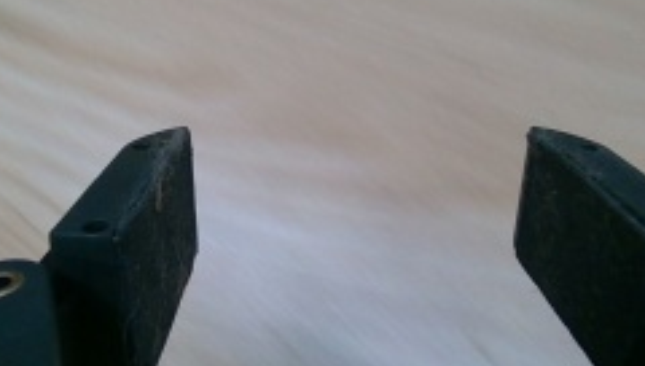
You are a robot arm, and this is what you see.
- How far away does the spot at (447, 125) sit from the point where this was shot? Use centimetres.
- 18.0 centimetres
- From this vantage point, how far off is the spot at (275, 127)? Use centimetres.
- 17.4 centimetres
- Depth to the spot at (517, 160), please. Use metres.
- 0.174 metres
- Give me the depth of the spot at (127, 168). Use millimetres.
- 86 millimetres
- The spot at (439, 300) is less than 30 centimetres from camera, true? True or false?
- True
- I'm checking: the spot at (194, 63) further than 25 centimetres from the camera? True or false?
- False
